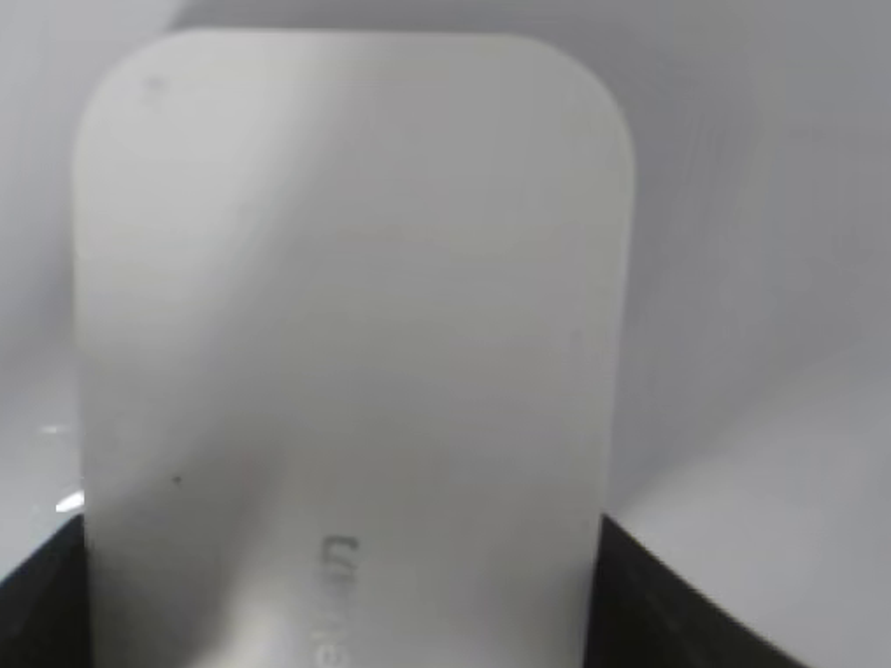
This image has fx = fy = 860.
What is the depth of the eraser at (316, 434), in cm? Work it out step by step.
Real size ≈ 6.2 cm
Edge pixels: (85, 434), (607, 434)
Apparent size = 607 - 85 = 522 px
Distance from the camera = focal length × real size / apparent size = 860 × 6.2 / 522 = 10.2 cm
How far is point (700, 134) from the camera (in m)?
0.118
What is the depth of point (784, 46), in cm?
11.5
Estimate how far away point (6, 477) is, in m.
0.137
